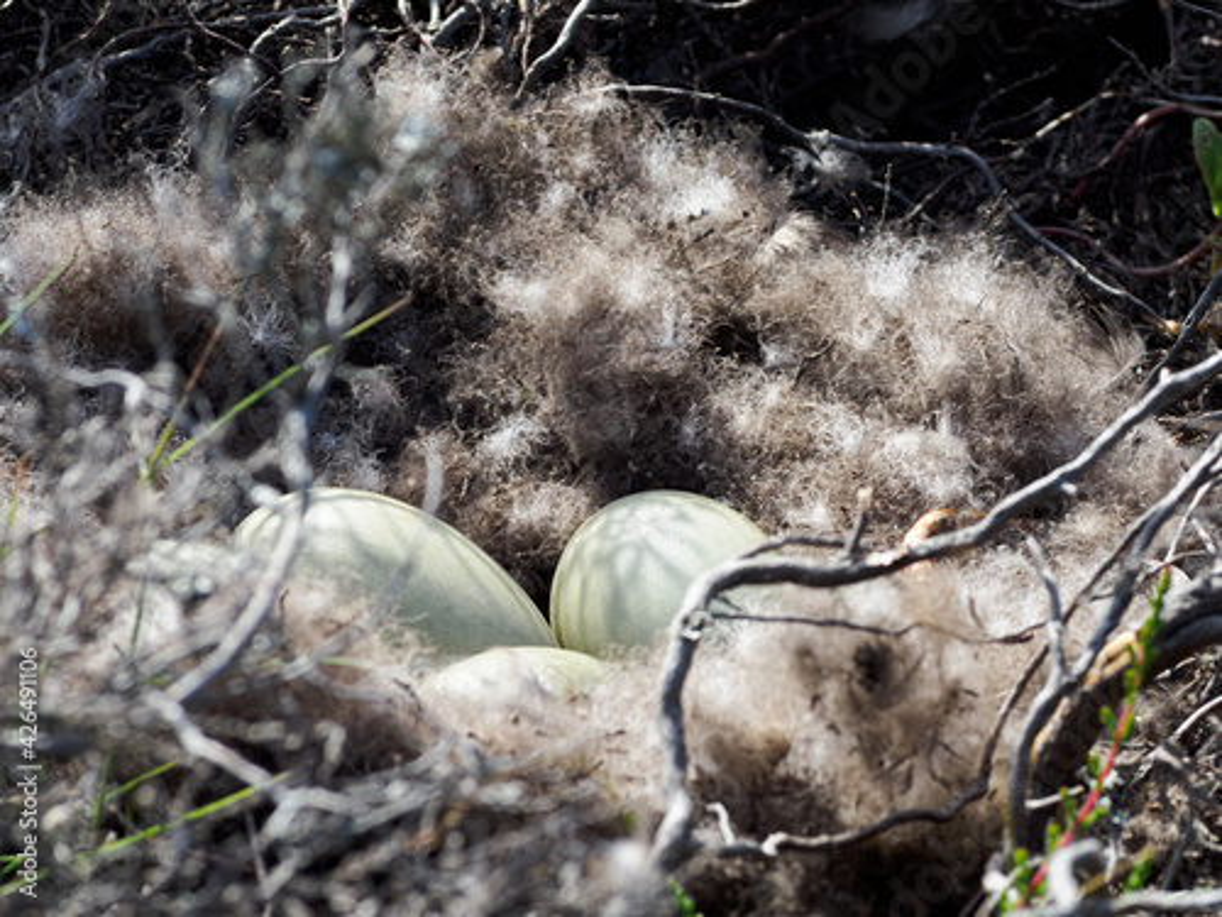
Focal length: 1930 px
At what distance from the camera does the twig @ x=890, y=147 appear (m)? Maybe 0.562 m.
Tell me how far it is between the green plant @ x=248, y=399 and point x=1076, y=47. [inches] ~13.5 in
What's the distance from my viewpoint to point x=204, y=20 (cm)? That's 57.5 cm.
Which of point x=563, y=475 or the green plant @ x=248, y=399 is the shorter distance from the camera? That would be the green plant @ x=248, y=399.
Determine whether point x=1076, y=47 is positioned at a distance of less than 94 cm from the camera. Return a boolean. True
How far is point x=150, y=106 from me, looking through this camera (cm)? Estimated at 55.8 cm.
